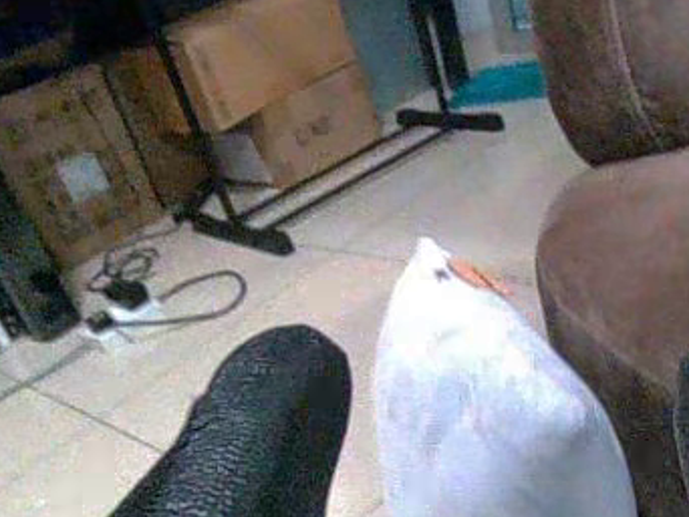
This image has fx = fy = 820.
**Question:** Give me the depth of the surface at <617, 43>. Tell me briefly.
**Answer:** That's 63.3 centimetres.

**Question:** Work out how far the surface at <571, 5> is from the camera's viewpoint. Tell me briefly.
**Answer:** Depth: 64.5 centimetres.

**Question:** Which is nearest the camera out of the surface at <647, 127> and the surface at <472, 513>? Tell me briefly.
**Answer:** I'd say the surface at <472, 513>.

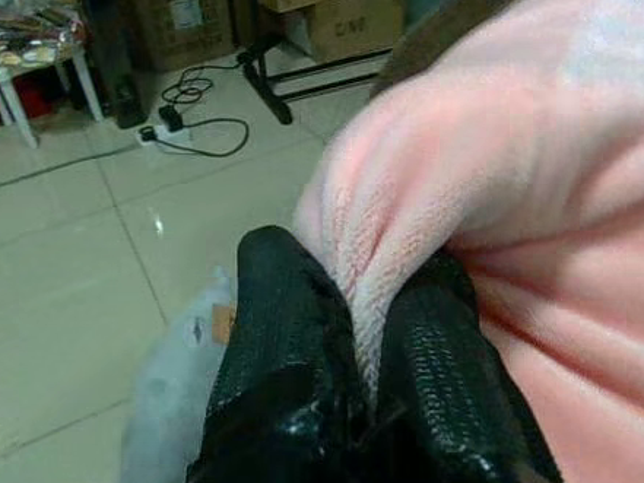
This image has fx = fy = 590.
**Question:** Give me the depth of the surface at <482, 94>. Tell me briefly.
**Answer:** That's 8.8 centimetres.

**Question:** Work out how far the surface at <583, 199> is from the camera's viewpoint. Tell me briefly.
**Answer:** Depth: 9.3 centimetres.

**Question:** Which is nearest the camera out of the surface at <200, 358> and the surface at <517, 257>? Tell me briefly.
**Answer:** I'd say the surface at <517, 257>.

